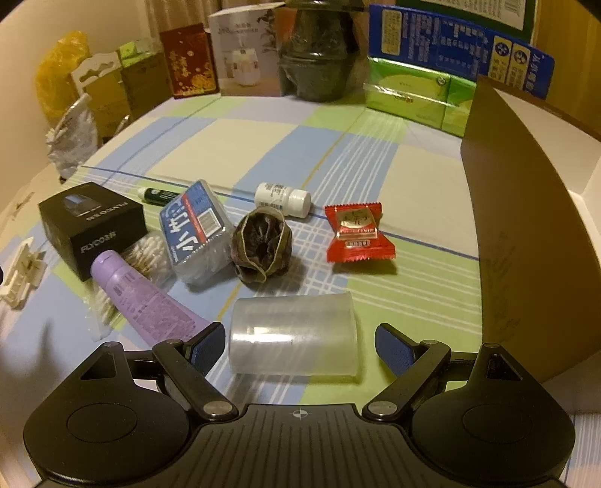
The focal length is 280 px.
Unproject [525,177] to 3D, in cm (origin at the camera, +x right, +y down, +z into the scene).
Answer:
(15.3, -5.6, 13.9)

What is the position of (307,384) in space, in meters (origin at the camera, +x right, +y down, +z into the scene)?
(0.005, 0.077, 0.163)

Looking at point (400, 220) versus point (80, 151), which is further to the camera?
point (80, 151)

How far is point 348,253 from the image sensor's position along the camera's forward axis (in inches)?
8.12

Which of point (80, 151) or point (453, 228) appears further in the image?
point (80, 151)

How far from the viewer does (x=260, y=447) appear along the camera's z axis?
4.5 centimetres

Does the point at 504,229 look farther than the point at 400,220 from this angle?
No

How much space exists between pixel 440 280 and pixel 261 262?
141 mm

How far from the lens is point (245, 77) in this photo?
0.44 metres

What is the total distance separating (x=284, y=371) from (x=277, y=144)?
0.948 feet

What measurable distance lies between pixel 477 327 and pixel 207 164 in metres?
0.34

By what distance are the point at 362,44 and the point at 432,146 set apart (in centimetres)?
22.2

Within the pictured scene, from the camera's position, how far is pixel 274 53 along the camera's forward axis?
0.39 m

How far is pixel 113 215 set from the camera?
7.86 inches

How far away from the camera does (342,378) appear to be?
0.16 metres

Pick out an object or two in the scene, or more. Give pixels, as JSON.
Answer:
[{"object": "clear plastic cup", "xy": [293, 332]}]

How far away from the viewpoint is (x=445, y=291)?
201 mm

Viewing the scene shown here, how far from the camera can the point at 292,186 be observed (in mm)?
287
